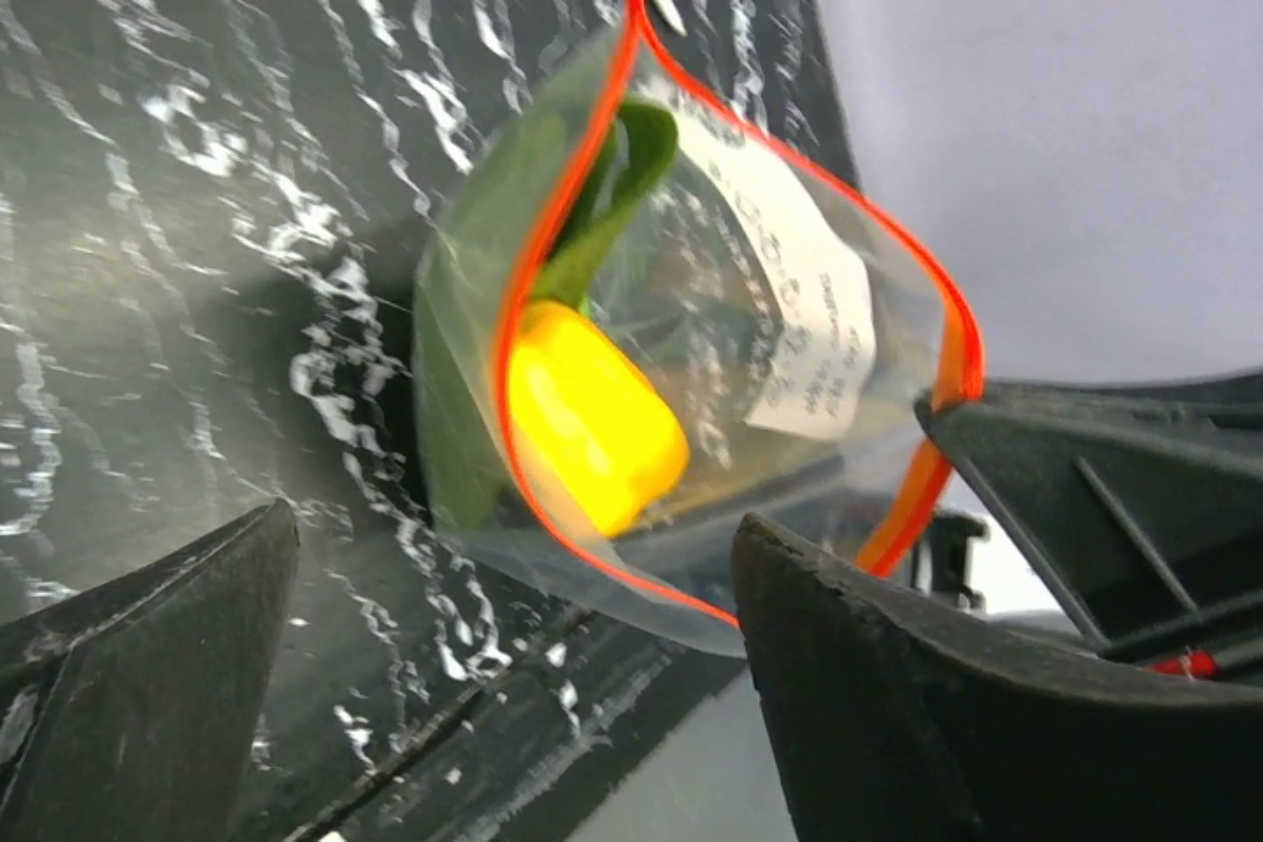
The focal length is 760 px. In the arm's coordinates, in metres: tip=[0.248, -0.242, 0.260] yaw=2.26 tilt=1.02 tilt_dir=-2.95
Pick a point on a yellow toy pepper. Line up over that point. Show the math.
Yellow toy pepper: pixel (592, 416)
Spot straight below the gripper: (187, 457)
Gap right in the image ≈ 0.093 m
Gap up in the image ≈ 0.019 m
Image right, in the arm's axes = (cos(yaw), sin(yaw)) = (cos(2.26), sin(2.26)) = (-0.636, 0.772)
Image up, in the arm's axes = (-sin(yaw), cos(yaw)) = (-0.772, -0.636)
Move = gap right × image right + gap up × image up = 0.093 × (-0.636, 0.772) + 0.019 × (-0.772, -0.636) = (-0.074, 0.060) m
Target = tip + move = (0.248, -0.242) + (-0.074, 0.060) = (0.174, -0.182) m
Length of the move = √((-0.074)² + 0.060²) = 0.095 m
Lined up before the move (within 0.02 m)? 0.095 ≥ 0.02, so no
